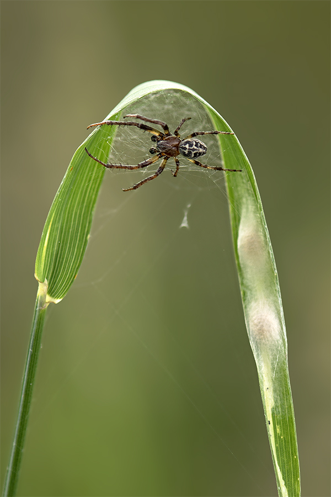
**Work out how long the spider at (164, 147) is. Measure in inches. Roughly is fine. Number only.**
1

